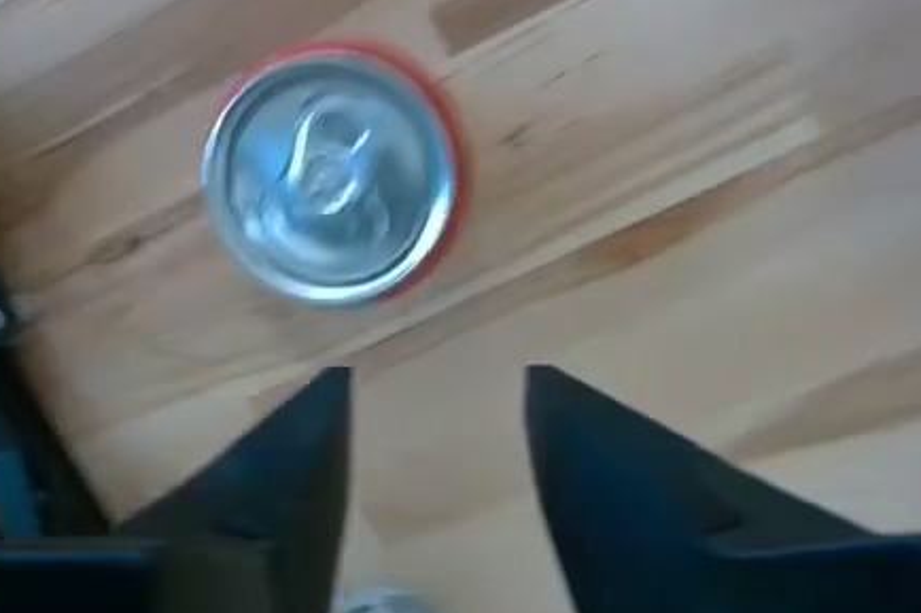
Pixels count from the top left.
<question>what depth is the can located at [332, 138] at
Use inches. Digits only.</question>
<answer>5.9</answer>
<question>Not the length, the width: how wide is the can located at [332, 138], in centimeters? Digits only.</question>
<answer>5.7</answer>
